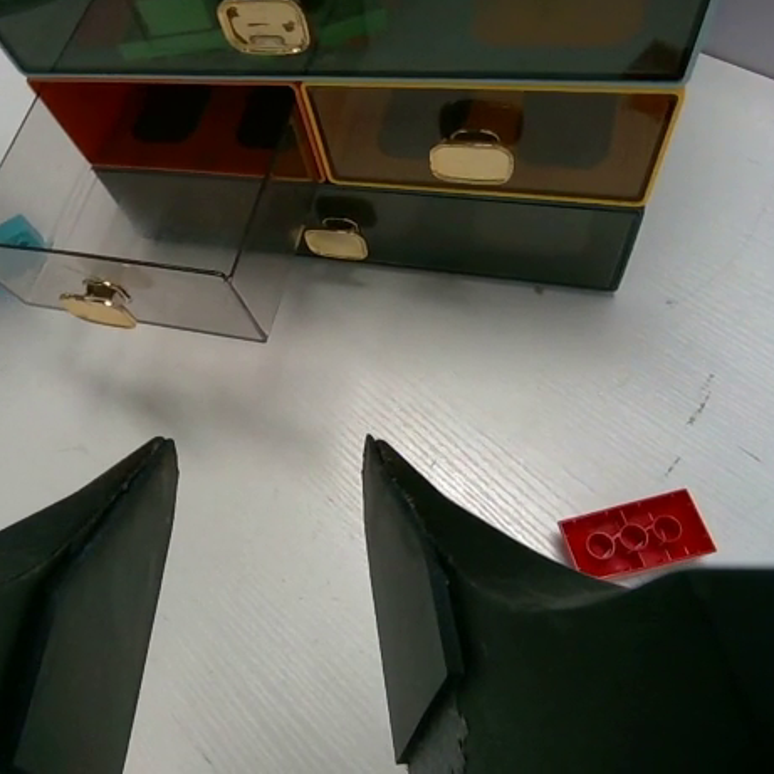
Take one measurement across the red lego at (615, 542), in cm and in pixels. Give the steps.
Real size ≈ 6.2 cm
Edge pixels: (570, 554), (700, 520)
Apparent size = √((700 − 570)² + (554 − 520)²) = 134 px
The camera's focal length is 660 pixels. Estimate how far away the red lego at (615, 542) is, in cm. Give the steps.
Distance = focal length × real size ÷ apparent size = 660 × 6.2 ÷ 134 = 30.5 cm
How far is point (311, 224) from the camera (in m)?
0.406
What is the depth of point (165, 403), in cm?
43.7
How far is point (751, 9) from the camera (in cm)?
42.3
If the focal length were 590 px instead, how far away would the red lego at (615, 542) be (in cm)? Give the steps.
Distance = focal length × real size ÷ apparent size = 590 × 6.2 ÷ 134 = 27.3 cm
